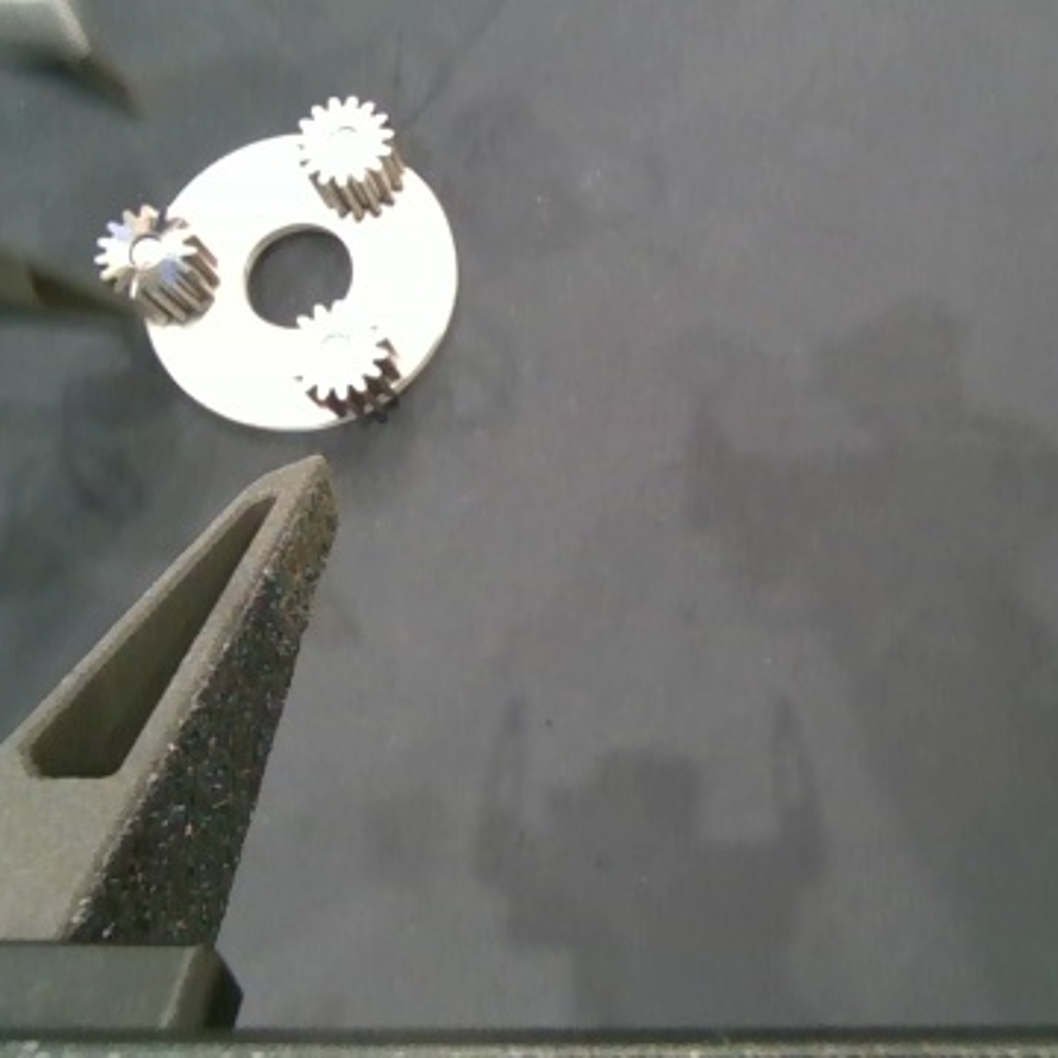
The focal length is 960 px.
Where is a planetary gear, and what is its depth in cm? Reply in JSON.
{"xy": [351, 371], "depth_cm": 40.0}
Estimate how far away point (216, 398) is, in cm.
40.5
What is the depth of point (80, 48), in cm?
29.0
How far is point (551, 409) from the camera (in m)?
0.408
